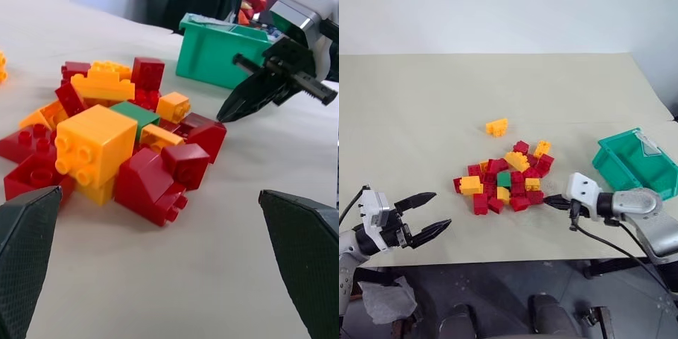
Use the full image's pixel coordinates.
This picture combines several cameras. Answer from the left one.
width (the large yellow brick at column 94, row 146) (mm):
46
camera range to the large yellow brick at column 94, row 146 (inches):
6
